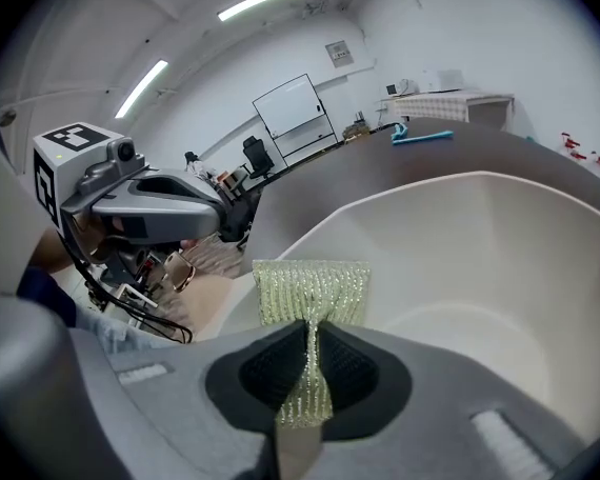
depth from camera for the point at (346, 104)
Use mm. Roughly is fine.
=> 2929 mm.
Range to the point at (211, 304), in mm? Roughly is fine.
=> 121 mm.
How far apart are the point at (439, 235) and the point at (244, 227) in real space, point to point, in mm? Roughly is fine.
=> 1608 mm.
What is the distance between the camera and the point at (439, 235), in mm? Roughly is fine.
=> 110 mm.
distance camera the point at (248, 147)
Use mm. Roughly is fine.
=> 3159 mm.
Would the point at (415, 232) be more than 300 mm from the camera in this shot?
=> Nope.
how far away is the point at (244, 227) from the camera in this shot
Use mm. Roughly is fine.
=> 1565 mm.
